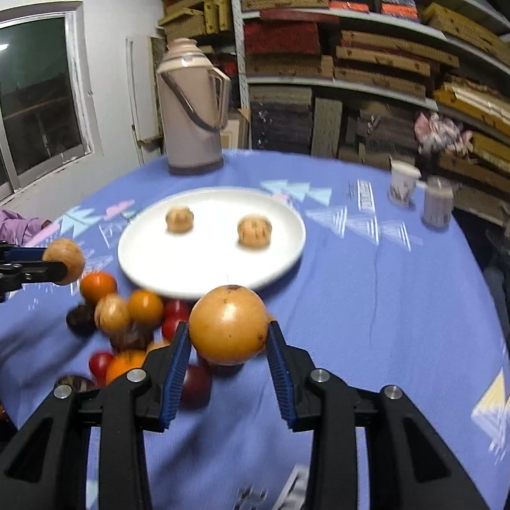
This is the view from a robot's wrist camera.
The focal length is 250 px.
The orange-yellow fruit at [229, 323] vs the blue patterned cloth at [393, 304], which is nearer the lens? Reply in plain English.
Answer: The orange-yellow fruit is closer.
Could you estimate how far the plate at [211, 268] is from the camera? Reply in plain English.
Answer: It's about 31.3 cm away.
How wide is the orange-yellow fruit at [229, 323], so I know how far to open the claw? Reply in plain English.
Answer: The orange-yellow fruit at [229, 323]: about 3.8 cm.
